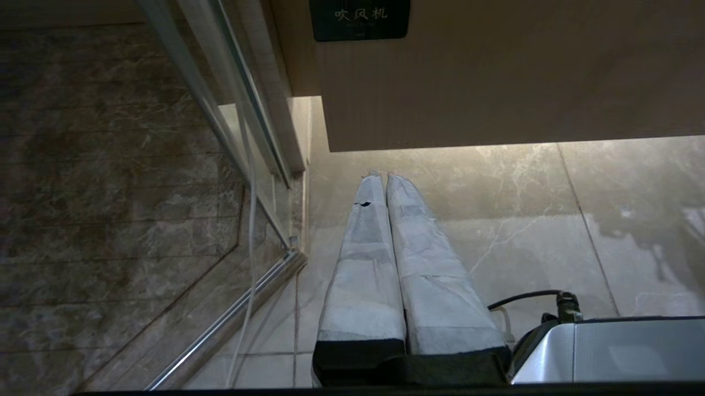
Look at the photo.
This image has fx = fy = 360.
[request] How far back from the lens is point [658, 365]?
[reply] 0.40 meters
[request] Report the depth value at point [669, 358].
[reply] 0.40 meters
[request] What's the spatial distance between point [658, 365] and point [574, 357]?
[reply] 0.10 meters
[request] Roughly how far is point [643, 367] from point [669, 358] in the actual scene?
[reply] 0.03 meters
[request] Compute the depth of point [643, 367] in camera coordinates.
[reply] 0.40 meters
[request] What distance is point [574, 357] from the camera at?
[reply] 0.40 meters
